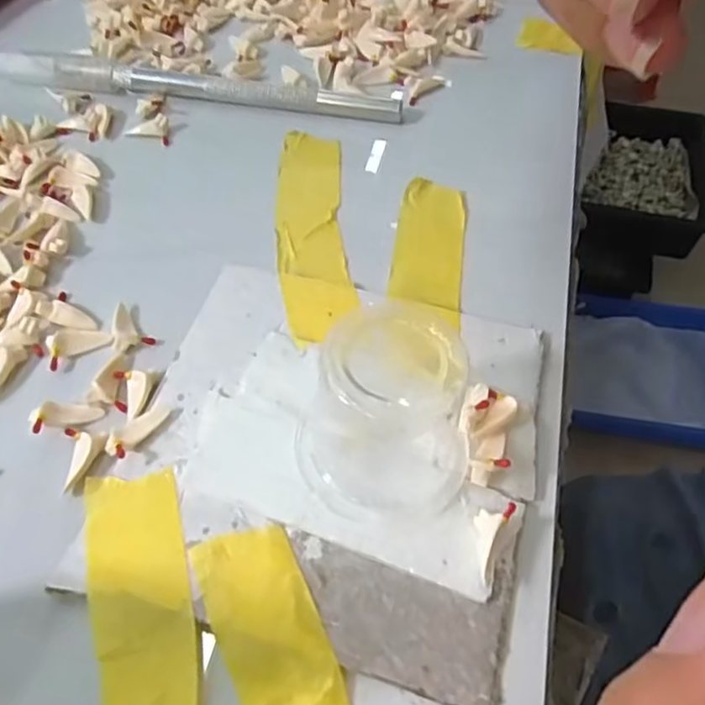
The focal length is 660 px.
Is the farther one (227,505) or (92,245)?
(92,245)

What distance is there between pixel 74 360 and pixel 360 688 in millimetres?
105

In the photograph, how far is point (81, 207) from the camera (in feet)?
0.66

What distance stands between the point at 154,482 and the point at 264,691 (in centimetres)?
4.9

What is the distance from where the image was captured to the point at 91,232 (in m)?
0.20

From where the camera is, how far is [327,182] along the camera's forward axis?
0.21 m

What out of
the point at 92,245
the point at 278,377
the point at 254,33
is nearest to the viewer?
the point at 278,377

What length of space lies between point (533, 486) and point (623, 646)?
0.17m

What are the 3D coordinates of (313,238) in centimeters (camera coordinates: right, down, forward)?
(-1.2, -3.4, 19.6)

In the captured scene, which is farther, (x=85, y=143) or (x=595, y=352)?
(x=595, y=352)

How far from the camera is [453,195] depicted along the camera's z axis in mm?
207

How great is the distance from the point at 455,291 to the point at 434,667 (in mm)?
96

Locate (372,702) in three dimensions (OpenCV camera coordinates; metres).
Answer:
(0.004, 0.065, 0.125)

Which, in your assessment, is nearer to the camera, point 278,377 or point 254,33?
point 278,377

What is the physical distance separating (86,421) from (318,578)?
0.224 ft

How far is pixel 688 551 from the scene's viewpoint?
0.29 metres

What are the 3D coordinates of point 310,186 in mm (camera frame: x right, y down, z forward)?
(-14, -53, 211)

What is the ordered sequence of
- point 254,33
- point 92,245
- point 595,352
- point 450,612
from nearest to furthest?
point 450,612
point 92,245
point 254,33
point 595,352

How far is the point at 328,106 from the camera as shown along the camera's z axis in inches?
8.96

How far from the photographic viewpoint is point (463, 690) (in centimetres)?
12.6

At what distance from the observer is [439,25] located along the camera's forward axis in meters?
0.26

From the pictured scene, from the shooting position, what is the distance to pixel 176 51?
0.824 feet

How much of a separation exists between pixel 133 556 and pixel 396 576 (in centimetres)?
5.5
